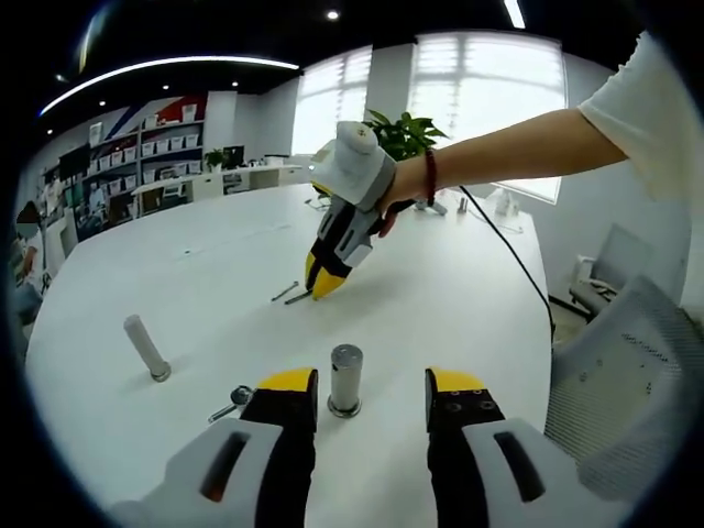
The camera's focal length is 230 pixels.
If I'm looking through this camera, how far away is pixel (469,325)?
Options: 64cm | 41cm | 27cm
27cm
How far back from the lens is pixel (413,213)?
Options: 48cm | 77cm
77cm
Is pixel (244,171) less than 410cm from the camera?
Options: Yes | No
Yes
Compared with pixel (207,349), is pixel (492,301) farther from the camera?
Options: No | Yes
Yes
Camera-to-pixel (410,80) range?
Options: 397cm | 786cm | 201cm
201cm
